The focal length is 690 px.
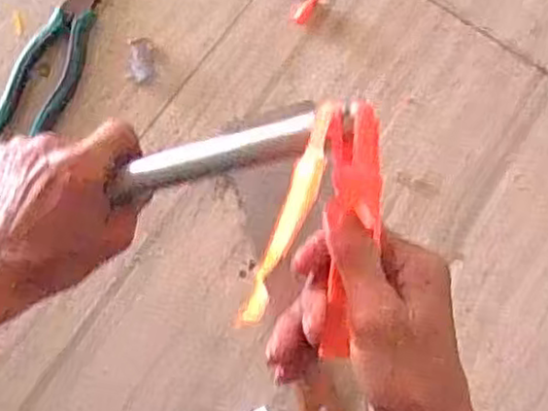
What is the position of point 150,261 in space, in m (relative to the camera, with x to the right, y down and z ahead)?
(-0.104, 0.046, 0.576)

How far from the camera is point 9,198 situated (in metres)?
0.371

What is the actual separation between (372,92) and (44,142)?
329 millimetres

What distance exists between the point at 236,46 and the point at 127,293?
0.787 feet

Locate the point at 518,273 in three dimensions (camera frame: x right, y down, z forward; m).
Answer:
(0.206, 0.056, 0.590)

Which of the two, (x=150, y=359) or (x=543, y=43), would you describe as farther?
(x=543, y=43)

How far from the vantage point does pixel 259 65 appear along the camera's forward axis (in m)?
0.616

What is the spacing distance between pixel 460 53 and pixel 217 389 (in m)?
0.364

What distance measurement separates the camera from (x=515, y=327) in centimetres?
58.2

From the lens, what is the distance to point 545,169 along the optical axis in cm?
60.5

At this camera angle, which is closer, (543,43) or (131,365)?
(131,365)

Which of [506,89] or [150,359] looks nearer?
[150,359]

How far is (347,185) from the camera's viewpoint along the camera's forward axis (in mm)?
349

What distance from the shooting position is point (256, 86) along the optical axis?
61.3cm

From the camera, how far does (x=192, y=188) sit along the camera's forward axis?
1.919 ft

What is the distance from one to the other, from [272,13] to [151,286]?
270mm

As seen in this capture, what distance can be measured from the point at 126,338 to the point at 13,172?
0.227m

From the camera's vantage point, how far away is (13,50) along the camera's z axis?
61.0 centimetres

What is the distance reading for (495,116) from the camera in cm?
61.4

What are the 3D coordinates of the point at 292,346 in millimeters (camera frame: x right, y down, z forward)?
(9, 70, 354)

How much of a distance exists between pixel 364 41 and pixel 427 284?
34.4cm
